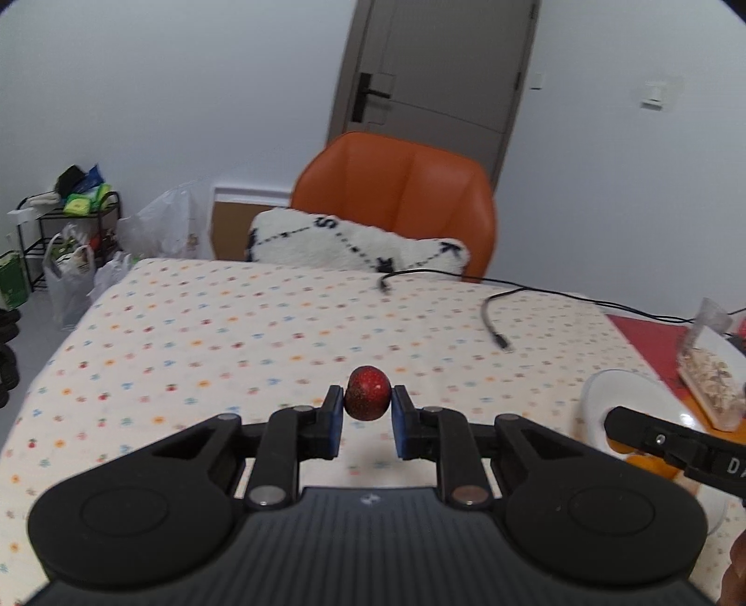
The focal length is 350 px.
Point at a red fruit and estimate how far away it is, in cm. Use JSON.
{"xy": [368, 393], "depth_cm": 13.9}
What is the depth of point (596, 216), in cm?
100.2
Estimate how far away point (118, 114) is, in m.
1.09
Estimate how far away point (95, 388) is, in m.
0.20
